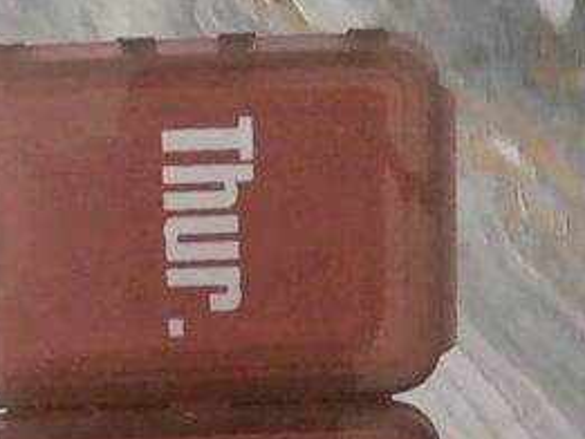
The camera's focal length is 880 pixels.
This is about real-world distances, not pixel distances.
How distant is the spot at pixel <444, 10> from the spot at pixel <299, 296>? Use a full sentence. Between the spot at pixel <299, 296> and the spot at pixel <444, 10>, the distance is 13.0 centimeters.
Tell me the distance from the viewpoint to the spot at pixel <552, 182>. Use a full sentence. The camera is separated from the spot at pixel <552, 182> by 17.8 centimeters.
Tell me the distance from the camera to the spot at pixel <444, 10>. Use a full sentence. The distance from the camera to the spot at pixel <444, 10> is 18.5 centimeters.
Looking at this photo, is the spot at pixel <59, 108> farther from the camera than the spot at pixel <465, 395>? No.
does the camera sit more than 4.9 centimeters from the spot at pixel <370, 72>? Yes.
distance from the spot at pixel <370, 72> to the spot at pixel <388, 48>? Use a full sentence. Between the spot at pixel <370, 72> and the spot at pixel <388, 48>, the distance is 0.3 centimeters.
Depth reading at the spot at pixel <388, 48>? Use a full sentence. Looking through the camera, the spot at pixel <388, 48> is about 6.9 centimeters away.
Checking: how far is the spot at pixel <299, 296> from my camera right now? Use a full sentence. The image puts the spot at pixel <299, 296> at a depth of 6.7 centimeters.
